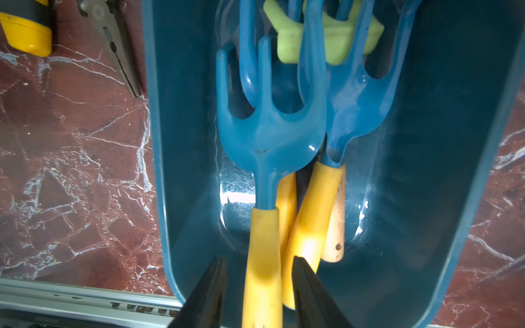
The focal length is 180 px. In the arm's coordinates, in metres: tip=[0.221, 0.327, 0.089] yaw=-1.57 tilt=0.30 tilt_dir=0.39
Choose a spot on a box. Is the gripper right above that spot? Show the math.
Box: pixel (181, 170)
Spot straight below the gripper: (268, 201)
Offset right in the image ≈ -0.055 m
Offset up in the image ≈ 0.039 m
Image right, in the arm's axes = (cos(yaw), sin(yaw)) = (cos(-1.57), sin(-1.57)) = (0.001, -1.000)
Image up, in the arm's axes = (-sin(yaw), cos(yaw)) = (1.000, 0.001)
Move = offset right × image right + offset up × image up = -0.055 × (0.001, -1.000) + 0.039 × (1.000, 0.001) = (0.039, 0.055) m
Goal = tip + move = (0.221, 0.327) + (0.039, 0.055) = (0.260, 0.382) m
Distance to move = √(0.039² + 0.055²) = 0.067 m
Lined up (within 0.02 m)? 0.067 ≥ 0.02, so no
